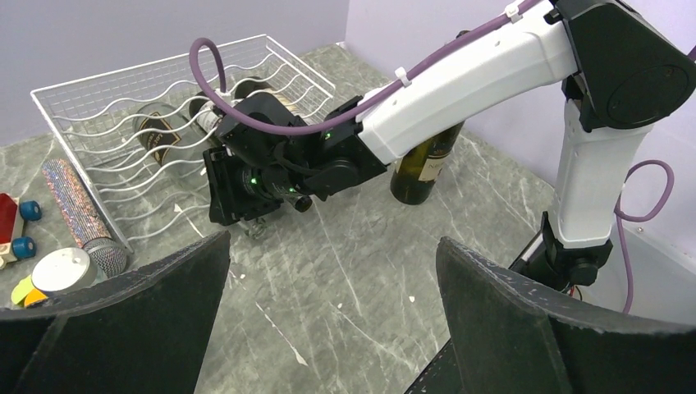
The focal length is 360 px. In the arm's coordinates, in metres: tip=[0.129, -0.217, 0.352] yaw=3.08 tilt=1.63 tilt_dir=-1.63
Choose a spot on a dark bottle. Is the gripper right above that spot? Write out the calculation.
Dark bottle: pixel (418, 166)
Where the gripper would land: below the image
Offset right in the image ≈ 0.162 m
Offset up in the image ≈ 0.331 m
Image right, in the arm's axes = (cos(yaw), sin(yaw)) = (cos(3.08), sin(3.08)) = (-0.998, 0.062)
Image up, in the arm's axes = (-sin(yaw), cos(yaw)) = (-0.062, -0.998)
Move = offset right × image right + offset up × image up = 0.162 × (-0.998, 0.062) + 0.331 × (-0.062, -0.998) = (-0.182, -0.320) m
Goal = tip + move = (0.129, -0.217) + (-0.182, -0.320) = (-0.053, -0.537) m
Distance to move = √((-0.182)² + (-0.320)²) = 0.368 m
Lined up (within 0.02 m)? 0.368 ≥ 0.02, so no
